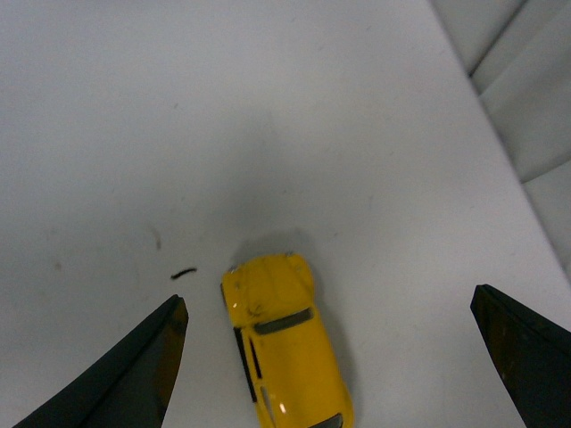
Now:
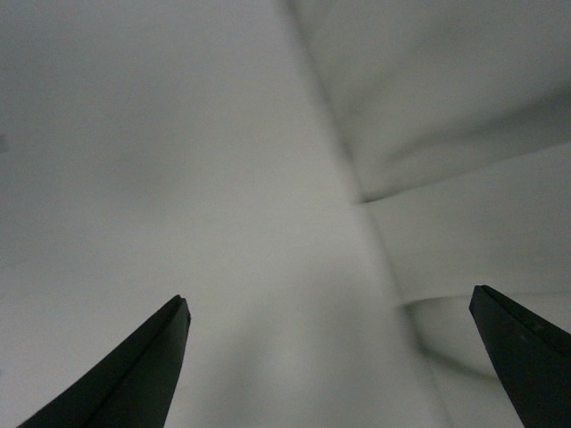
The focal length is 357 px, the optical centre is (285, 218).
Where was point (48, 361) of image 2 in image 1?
out of view
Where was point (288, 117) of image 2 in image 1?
hidden
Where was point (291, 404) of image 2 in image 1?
out of view
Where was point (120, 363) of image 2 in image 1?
on the gripper
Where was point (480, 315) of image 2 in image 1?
on the gripper
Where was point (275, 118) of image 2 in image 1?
hidden
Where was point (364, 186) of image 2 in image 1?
out of view
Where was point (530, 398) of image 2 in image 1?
on the gripper
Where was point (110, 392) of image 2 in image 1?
on the gripper
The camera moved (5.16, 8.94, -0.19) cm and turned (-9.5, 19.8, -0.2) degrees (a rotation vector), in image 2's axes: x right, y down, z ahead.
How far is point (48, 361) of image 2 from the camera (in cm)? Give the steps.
Match in image 1: out of view, so can't triangulate
Depth ≈ 17.9 cm
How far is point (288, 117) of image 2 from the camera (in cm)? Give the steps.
Match in image 1: hidden, so can't triangulate
Depth ≈ 28.7 cm
